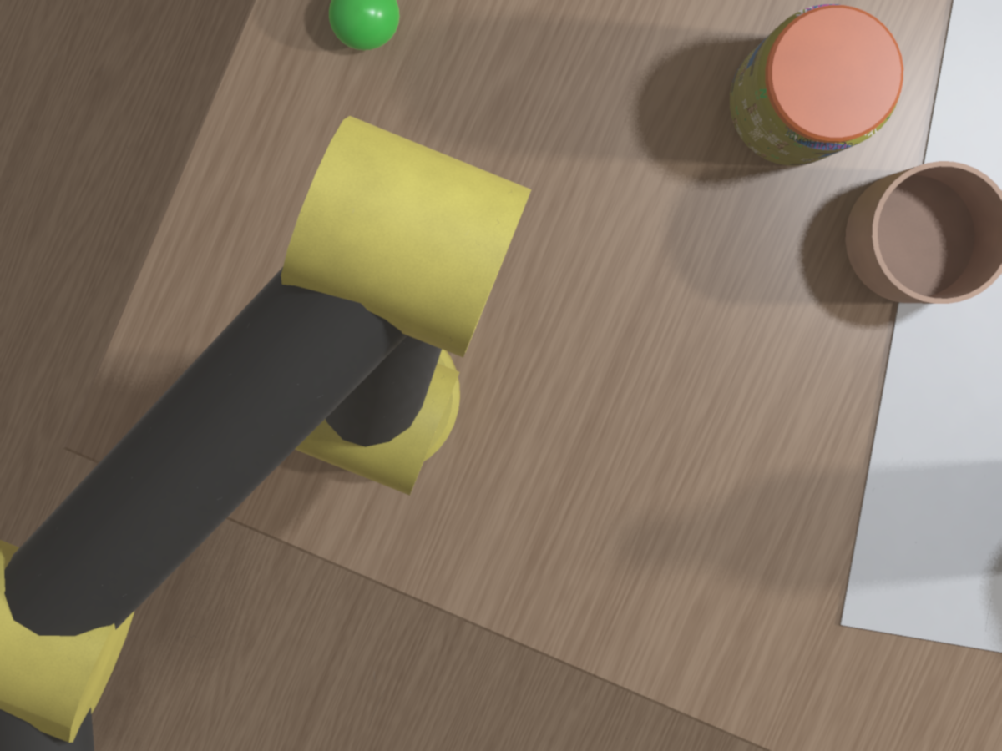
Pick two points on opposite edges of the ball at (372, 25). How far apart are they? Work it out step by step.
Actual span ≈ 4.0 cm
Opposite edges: (331, 25), (397, 25)
Span in pixels = 397 - 331 = 66 px
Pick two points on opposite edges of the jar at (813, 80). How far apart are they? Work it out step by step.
Actual span ≈ 7.8 cm
Opposite edges: (784, 21), (847, 147)
Span in pixels = √((847 - 784)² + (147 - 21)²) = 141 px
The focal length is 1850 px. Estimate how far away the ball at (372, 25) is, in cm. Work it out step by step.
Distance from the camera = focal length · actual span / span in pixels = 1850 · 4.0 / 66 = 112.1 cm
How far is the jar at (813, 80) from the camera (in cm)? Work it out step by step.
Distance from the camera = focal length · actual span / span in pixels = 1850 · 7.8 / 141 = 102.3 cm
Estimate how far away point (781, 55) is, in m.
1.00
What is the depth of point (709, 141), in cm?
115.1
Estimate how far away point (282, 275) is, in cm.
73.1
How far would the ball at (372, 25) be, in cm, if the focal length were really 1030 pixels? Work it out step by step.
Distance from the camera = focal length · actual span / span in pixels = 1030 · 4.0 / 66 = 62.4 cm
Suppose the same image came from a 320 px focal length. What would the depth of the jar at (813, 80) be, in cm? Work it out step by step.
Distance from the camera = focal length · actual span / span in pixels = 320 · 7.8 / 141 = 17.7 cm
